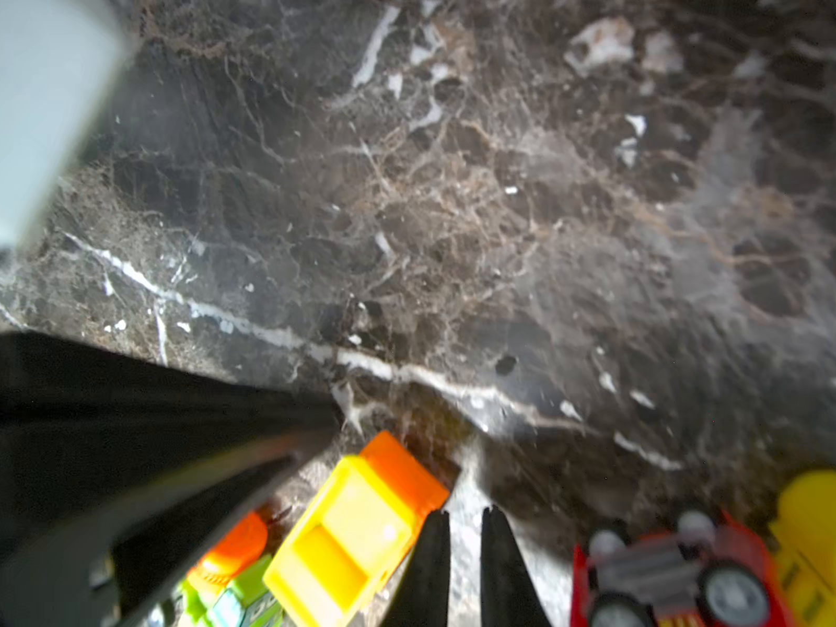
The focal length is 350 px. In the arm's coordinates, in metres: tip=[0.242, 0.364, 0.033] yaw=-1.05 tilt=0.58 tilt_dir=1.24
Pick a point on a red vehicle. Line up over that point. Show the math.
Red vehicle: pixel (693, 576)
Spot straight below the gripper: (485, 489)
Error right in the picture ≈ 0.053 m
Error up in the picture ≈ 0.002 m
Picture right, in the arm's axes = (cos(yaw), sin(yaw)) = (cos(-1.05), sin(-1.05)) = (0.498, -0.867)
Picture up, in the arm's axes = (-sin(yaw), cos(yaw)) = (0.867, 0.498)
Move = error right × picture right + error up × picture up = 0.053 × (0.498, -0.867) + 0.002 × (0.867, 0.498) = (0.028, -0.045) m
Goal = tip + move = (0.242, 0.364) + (0.028, -0.045) = (0.270, 0.319) m
Distance to move = √(0.028² + (-0.045)²) = 0.053 m
Already lined up (within 0.02 m)? 0.053 ≥ 0.02, so no
